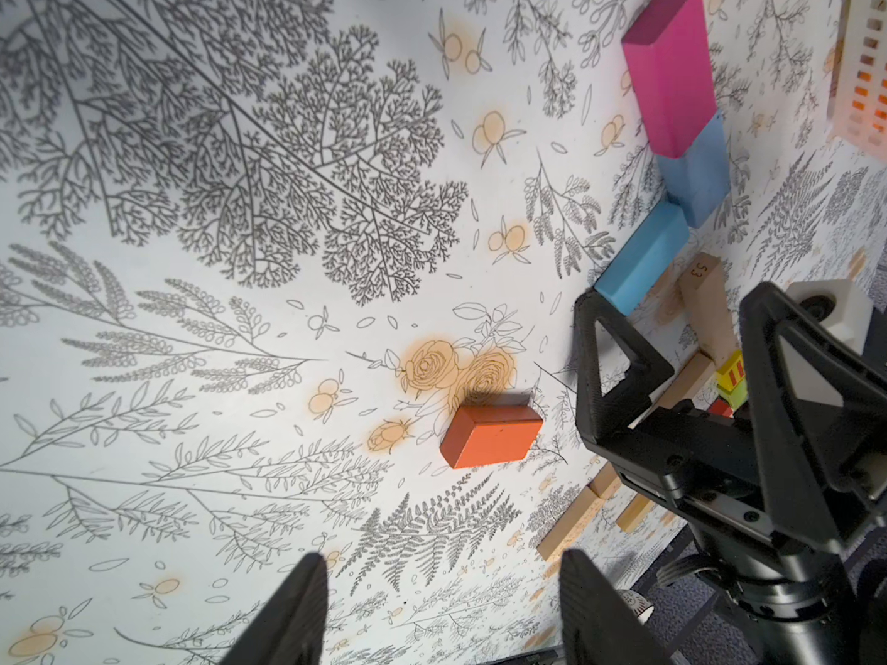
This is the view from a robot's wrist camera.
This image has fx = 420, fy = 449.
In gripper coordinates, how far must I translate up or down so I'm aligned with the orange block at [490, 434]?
The gripper should go 2.5 inches down.
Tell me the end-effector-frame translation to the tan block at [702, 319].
Shift 7.9 inches right, 2.0 inches down and 8.9 inches forward.
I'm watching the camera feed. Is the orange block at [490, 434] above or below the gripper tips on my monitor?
The orange block at [490, 434] appears above the gripper tips in the image.
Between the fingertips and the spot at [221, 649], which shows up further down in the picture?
In the picture, the spot at [221, 649] appears further down.
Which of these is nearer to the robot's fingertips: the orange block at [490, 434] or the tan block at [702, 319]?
Closest is the orange block.
